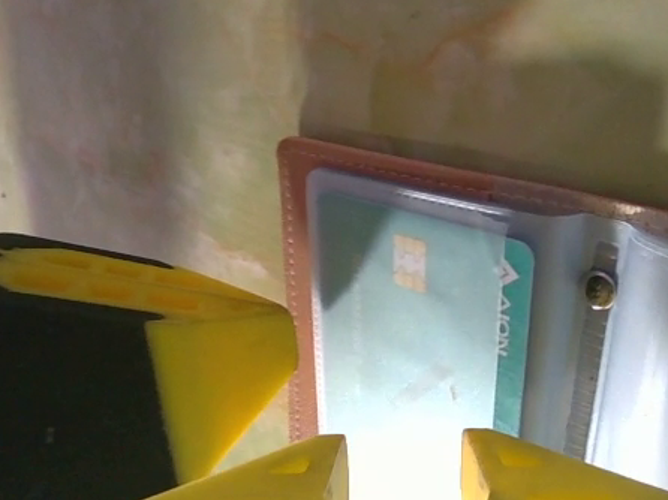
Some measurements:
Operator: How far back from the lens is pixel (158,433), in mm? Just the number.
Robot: 111
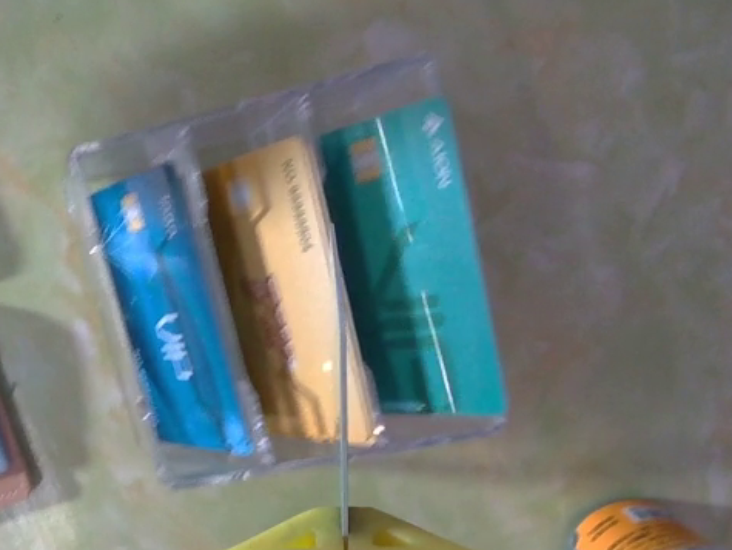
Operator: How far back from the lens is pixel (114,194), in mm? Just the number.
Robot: 185
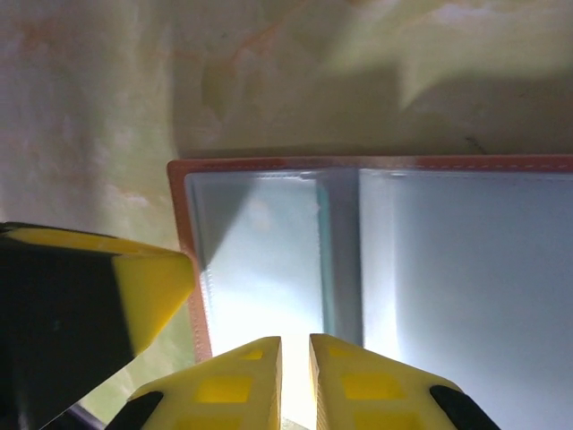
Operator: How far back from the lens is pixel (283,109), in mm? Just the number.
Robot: 117
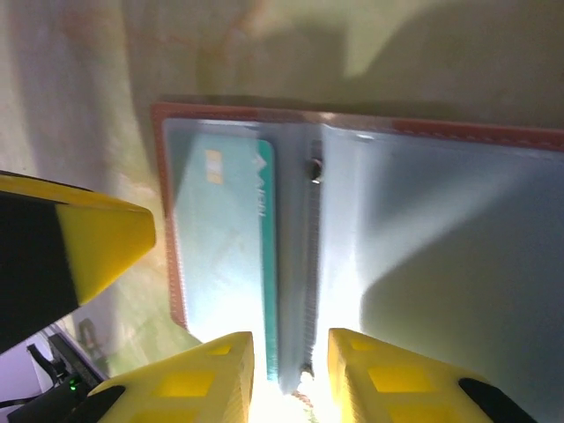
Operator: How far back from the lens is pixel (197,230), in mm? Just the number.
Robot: 129
